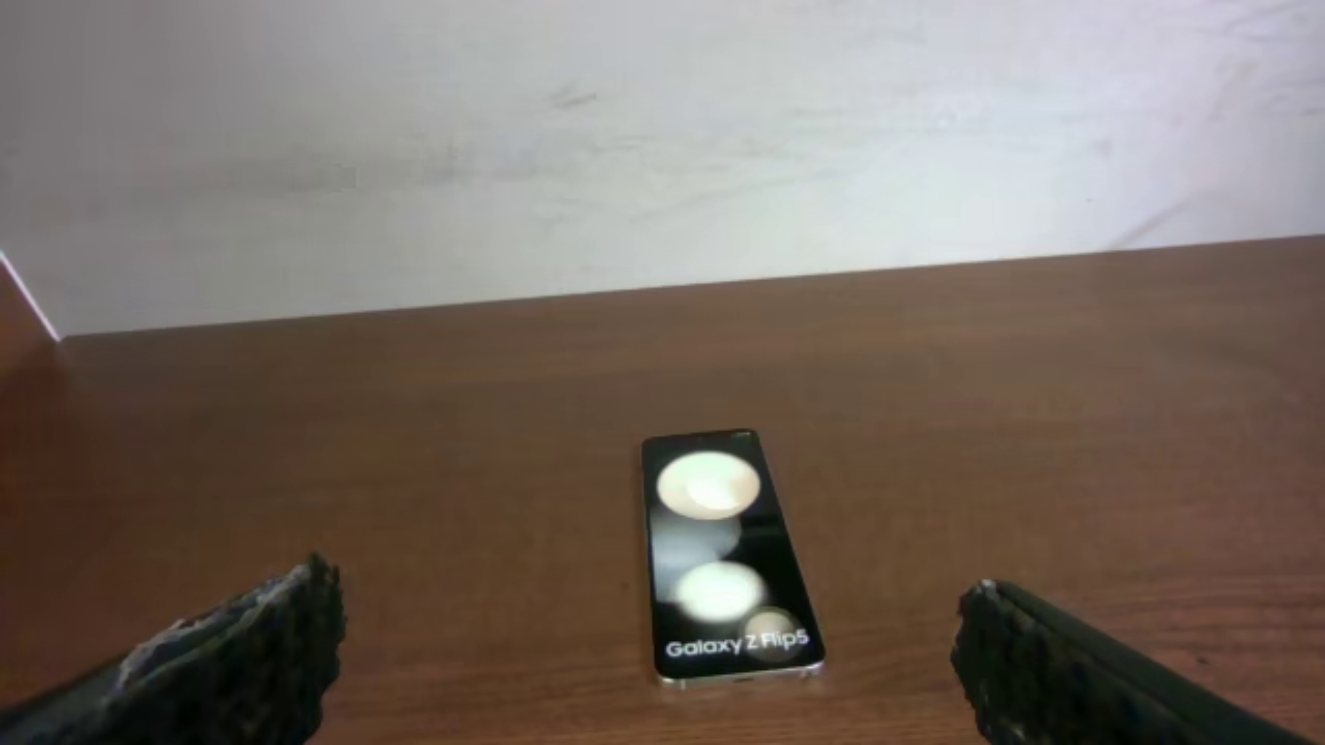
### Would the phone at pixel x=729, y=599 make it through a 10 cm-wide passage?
yes

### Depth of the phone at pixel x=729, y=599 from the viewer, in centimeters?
30.3 cm

